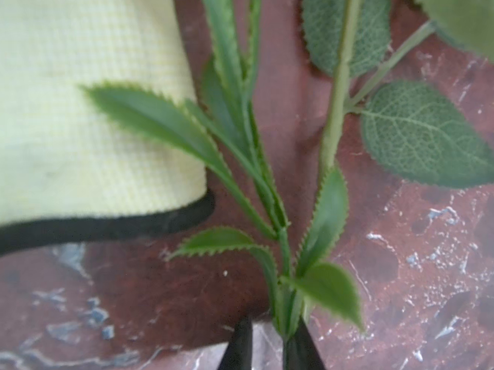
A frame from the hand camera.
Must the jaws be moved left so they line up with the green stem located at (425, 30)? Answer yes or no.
no
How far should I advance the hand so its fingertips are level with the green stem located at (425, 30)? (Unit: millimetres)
45 millimetres
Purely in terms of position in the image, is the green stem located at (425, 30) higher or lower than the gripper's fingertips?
higher
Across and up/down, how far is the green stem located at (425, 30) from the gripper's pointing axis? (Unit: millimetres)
right: 58 millimetres; up: 92 millimetres
